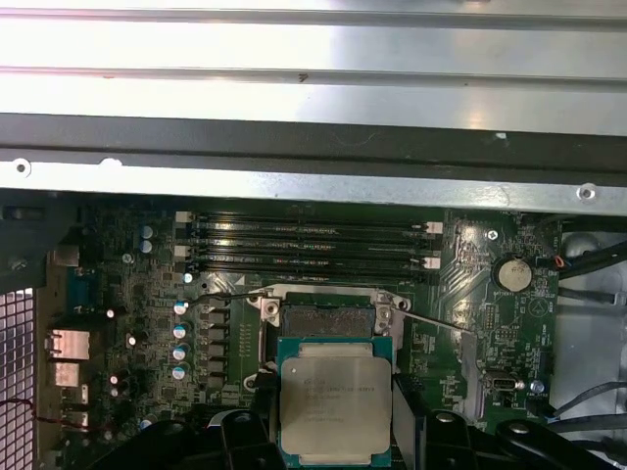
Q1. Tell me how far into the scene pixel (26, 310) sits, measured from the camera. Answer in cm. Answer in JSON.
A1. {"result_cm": 21.0}

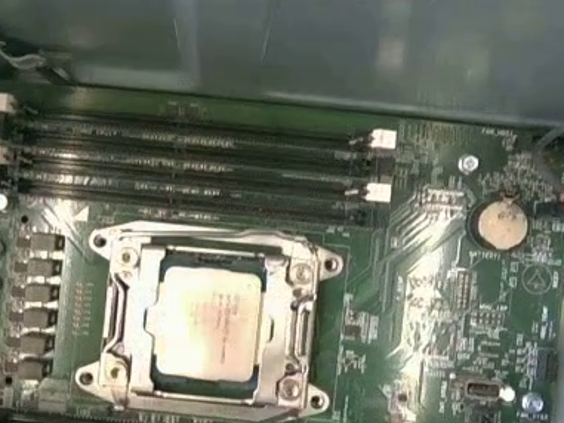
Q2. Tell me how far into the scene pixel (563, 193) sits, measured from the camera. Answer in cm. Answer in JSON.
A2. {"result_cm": 23.8}

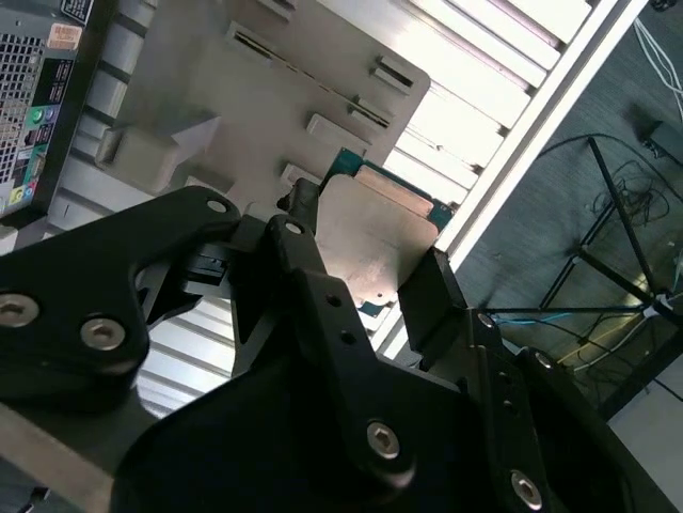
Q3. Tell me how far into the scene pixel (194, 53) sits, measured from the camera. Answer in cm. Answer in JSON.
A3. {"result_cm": 33.6}

